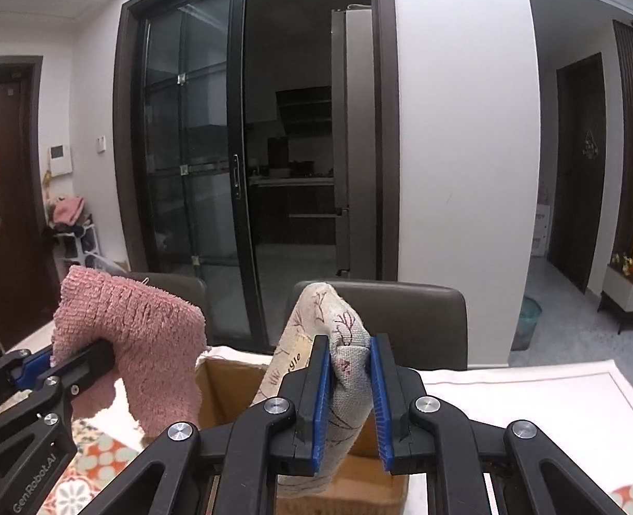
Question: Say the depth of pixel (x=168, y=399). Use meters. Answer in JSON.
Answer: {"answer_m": 0.158}

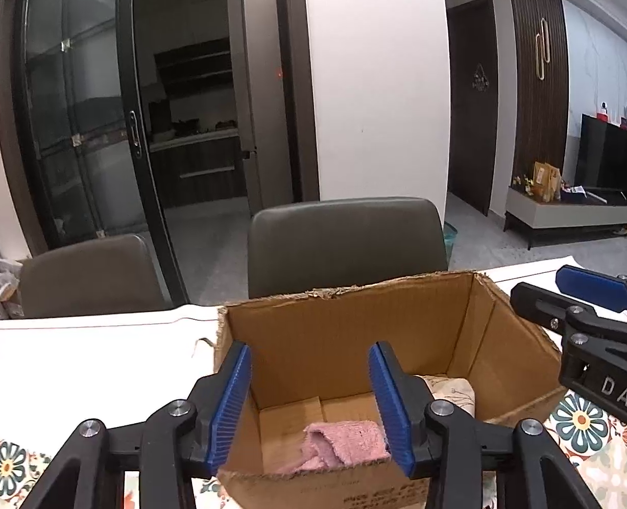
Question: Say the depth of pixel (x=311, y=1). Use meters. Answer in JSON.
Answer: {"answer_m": 0.897}

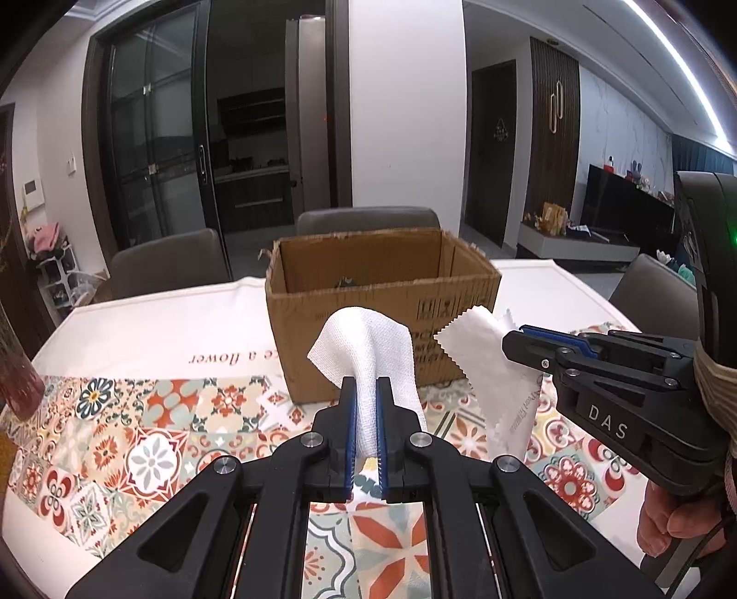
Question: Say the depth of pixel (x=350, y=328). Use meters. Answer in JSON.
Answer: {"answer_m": 0.135}

